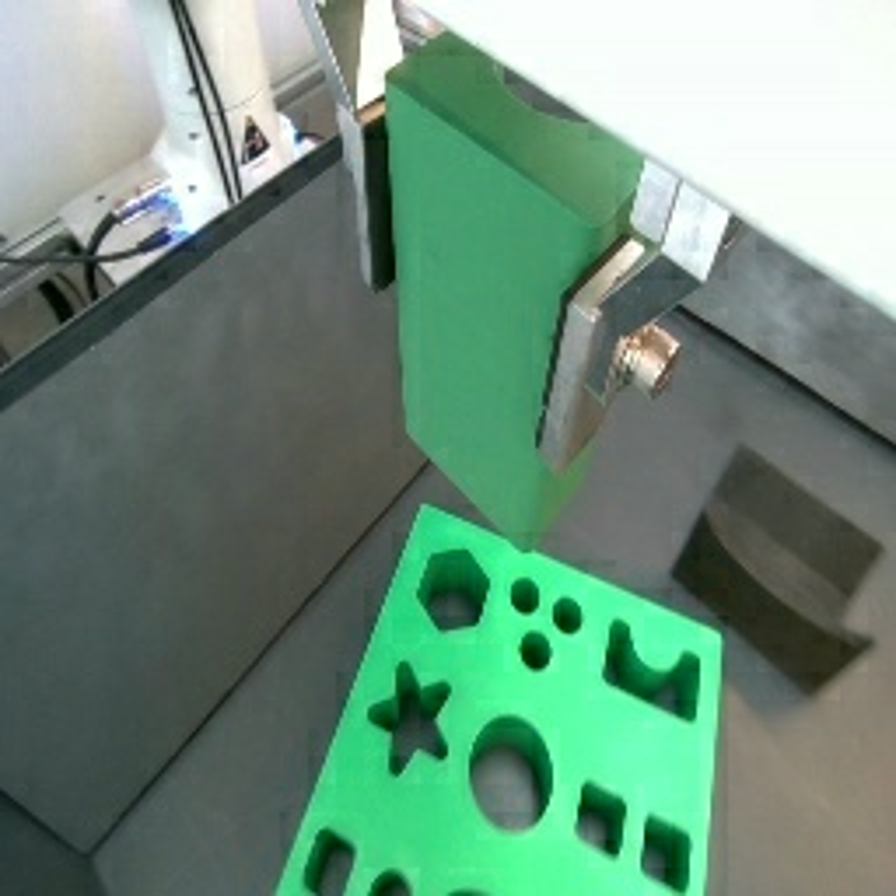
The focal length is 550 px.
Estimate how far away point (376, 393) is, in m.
0.478
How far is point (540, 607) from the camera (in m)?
0.394
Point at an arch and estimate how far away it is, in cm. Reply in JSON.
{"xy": [477, 299], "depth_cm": 14.9}
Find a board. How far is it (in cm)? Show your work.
Location: (526, 719)
Opposite edges: (350, 699), (707, 833)
Size in pixels = sqrt((707 - 350)**2 + (833 - 699)**2) = 381 px
Real size ~ 22.9 cm
Distance = focal length * real size / size in pixels = 550 * 22.9 / 381 = 33.1 cm
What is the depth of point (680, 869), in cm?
32.8
